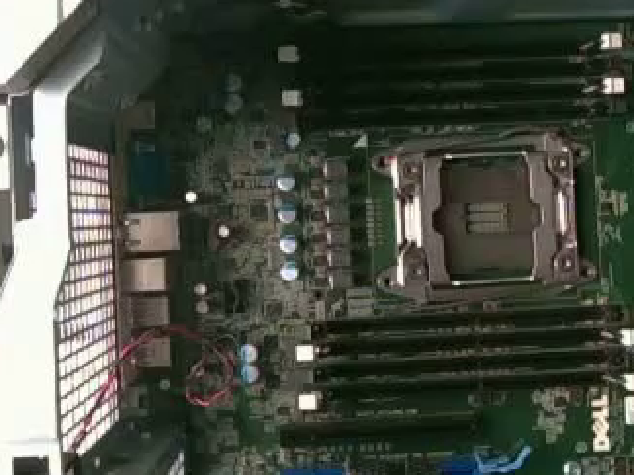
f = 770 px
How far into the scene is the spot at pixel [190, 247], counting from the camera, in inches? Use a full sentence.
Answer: The spot at pixel [190, 247] sits 14.3in from the camera.
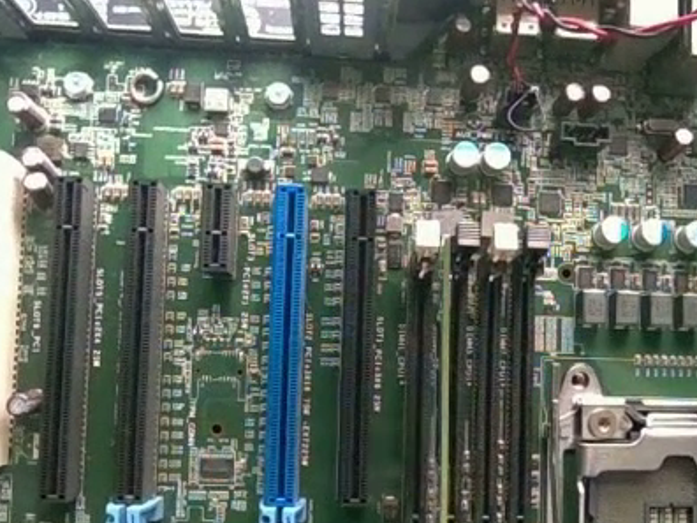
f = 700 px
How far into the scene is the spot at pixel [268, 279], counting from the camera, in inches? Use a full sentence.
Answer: The spot at pixel [268, 279] sits 8.2in from the camera.
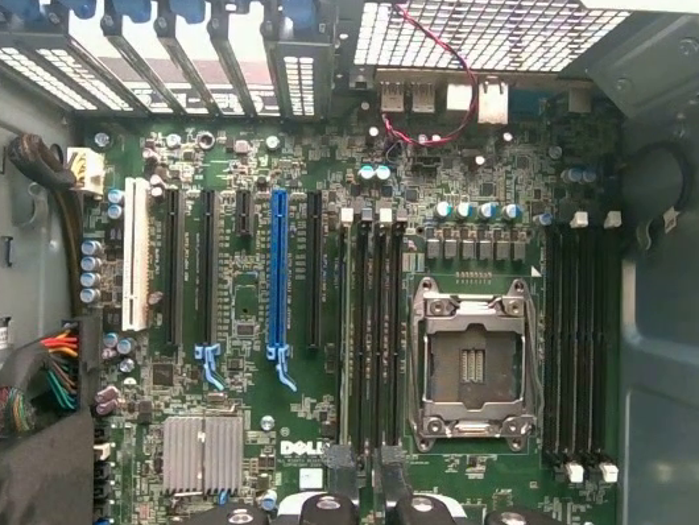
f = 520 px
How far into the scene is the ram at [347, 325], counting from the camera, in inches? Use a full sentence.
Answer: The ram at [347, 325] sits 12.1in from the camera.
